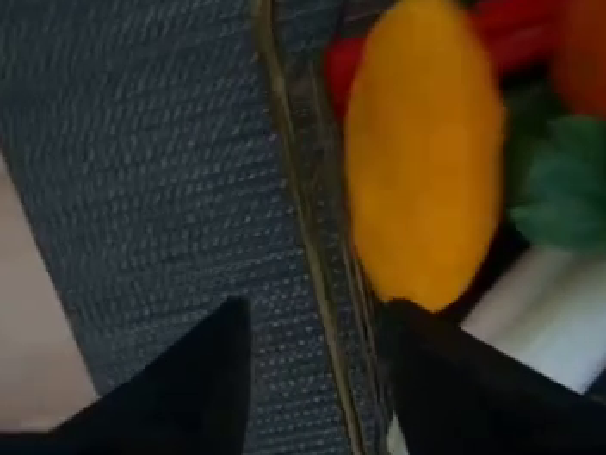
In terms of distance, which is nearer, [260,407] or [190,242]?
[190,242]

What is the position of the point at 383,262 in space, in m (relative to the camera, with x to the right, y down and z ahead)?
(0.027, 0.012, 0.194)

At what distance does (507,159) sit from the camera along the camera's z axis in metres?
0.178

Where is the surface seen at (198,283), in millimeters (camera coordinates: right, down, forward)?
(-53, 28, 280)

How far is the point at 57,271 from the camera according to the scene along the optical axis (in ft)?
0.905

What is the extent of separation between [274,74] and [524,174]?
12.1 cm

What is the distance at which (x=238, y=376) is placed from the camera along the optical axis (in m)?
0.083

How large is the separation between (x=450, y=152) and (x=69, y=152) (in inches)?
6.94

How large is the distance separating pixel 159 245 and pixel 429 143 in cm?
15.3

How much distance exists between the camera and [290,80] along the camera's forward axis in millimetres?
248

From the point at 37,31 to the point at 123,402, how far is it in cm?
22.5

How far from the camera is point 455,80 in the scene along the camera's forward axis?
0.163 metres

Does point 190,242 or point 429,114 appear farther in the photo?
point 190,242

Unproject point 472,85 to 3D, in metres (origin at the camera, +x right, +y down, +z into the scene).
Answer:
(0.049, -0.041, 0.164)

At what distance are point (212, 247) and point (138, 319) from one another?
5.8 centimetres

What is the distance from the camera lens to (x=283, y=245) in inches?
10.81

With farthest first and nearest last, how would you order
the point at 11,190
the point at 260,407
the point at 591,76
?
the point at 260,407 → the point at 11,190 → the point at 591,76

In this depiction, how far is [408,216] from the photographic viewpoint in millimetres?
182

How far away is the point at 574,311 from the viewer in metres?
0.192

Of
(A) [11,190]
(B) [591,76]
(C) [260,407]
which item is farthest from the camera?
(C) [260,407]

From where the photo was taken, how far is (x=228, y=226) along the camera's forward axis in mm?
270

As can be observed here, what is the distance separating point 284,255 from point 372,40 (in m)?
0.130
